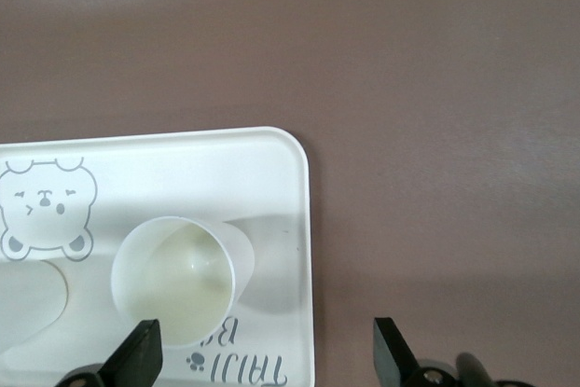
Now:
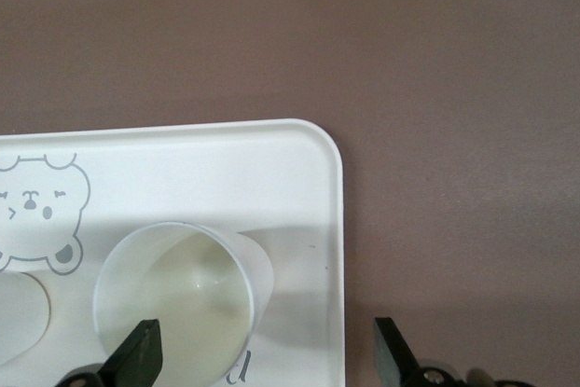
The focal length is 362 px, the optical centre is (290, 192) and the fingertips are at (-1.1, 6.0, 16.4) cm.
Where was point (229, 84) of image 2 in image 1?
[213, 96]
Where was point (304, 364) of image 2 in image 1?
[281, 327]
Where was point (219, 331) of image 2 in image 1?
[210, 302]
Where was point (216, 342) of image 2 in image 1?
[208, 310]
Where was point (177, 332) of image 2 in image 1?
[176, 304]
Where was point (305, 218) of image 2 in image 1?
[279, 208]
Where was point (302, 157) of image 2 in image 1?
[275, 158]
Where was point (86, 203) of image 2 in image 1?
[94, 200]
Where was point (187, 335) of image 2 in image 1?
[185, 306]
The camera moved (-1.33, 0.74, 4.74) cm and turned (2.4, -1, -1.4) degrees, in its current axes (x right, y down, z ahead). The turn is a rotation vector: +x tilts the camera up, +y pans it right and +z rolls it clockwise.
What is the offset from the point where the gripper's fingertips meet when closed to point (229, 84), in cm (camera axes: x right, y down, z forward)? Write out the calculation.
In image 1: (213, 96)
Lens distortion: small
With the camera's turn undone = (213, 96) rotated by (-2.4, 1, 1.4) degrees = (222, 111)
Parallax in y = 111 − 84 = 27 px
Pixels from centre = 111 − 192 = -81 px
Depth = (focal length × move down − pixels from centre × move ahead) / parallax = (362 × 0.74 − (-81) × 4.74) / 27 = (267.88 − (-383.94)) / 27 = 651.82 / 27 = 24.1 cm
Right of the camera = (x − centre x) × depth / focal length = (229 − 290) × 24.1 / 362 = -4.1 cm
Down from the camera = (y − centre y) × depth / focal length = (84 − 192) × 24.1 / 362 = -7.2 cm
Offset = (right, down, depth) − fingertips = (-4.1, -7.2, 24.1) − (-1.1, 6.0, 16.4) = (-3.0, -13.2, 7.7) cm
If I closed now, would that point be between the fingertips? no
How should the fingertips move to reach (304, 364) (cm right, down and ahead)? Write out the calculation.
In image 1: (281, 327)
Lens distortion: small
With the camera's turn undone = (281, 327) rotated by (-2.4, 1, 1.4) degrees = (284, 344)
Parallax in x = 284 − 304 = -20 px
Pixels from centre = 284 − 290 = -6 px
Depth = (focal length × move right − pixels from centre × move ahead) / parallax = (362 × (-1.33) − (-6) × 4.74) / (-20) = (-481.46 − (-28.44)) / (-20) = -453.02 / (-20) = 22.7 cm
Right of the camera = (x − centre x) × depth / focal length = (304 − 290) × 22.7 / 362 = 0.9 cm
Down from the camera = (y − centre y) × depth / focal length = (364 − 192) × 22.7 / 362 = 10.8 cm
Offset = (right, down, depth) − fingertips = (0.9, 10.8, 22.7) − (-1.1, 6.0, 16.4) = (2.0, 4.8, 6.3) cm
If I closed now, would that point be between the fingertips? no
